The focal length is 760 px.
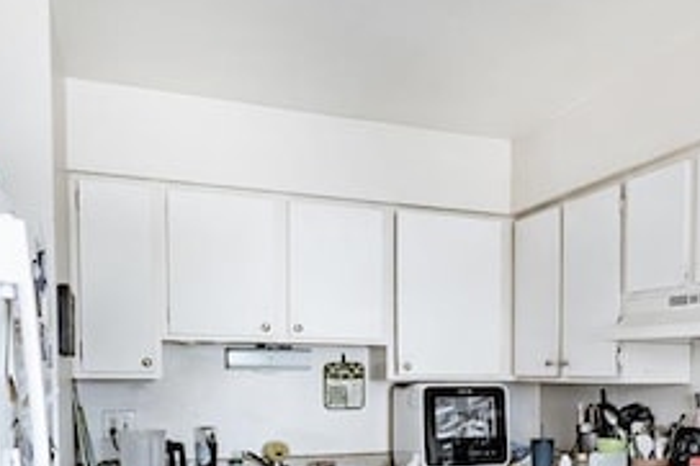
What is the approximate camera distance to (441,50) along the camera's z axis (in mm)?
2717

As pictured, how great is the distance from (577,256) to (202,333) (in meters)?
1.59

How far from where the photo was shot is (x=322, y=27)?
8.57ft

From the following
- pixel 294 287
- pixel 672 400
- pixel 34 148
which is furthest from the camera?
pixel 294 287

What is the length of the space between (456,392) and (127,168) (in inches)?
66.1

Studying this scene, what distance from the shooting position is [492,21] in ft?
8.07

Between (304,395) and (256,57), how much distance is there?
1.58 m

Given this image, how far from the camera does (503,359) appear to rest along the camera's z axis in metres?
3.56

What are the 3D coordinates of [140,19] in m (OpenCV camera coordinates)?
(-0.63, -0.67, 2.68)

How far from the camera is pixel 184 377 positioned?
3542 millimetres

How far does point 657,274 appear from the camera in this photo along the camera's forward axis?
2.53 meters

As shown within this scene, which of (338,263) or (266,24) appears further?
(338,263)

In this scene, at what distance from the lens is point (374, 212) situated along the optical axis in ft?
11.6

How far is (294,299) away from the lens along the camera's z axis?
11.2 ft

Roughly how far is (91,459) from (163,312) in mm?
695

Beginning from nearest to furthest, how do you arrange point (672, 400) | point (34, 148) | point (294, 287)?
point (34, 148), point (672, 400), point (294, 287)

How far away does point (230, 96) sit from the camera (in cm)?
339

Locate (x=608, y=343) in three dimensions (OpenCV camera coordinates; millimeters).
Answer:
(1021, 437, 2838)

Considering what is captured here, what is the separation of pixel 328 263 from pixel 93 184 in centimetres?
96

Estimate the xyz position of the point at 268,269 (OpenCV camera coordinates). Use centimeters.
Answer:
(-32, 17, 342)

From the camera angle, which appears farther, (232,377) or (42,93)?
(232,377)

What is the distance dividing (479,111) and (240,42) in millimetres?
1091
